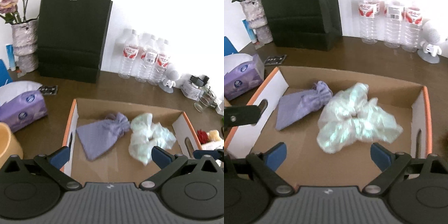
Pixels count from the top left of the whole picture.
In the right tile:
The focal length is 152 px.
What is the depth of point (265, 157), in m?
0.091
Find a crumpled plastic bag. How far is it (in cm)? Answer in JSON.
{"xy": [355, 118], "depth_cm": 25.3}
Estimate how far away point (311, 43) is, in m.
0.482
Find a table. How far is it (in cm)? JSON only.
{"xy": [380, 63], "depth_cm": 40.9}
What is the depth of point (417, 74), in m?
0.365
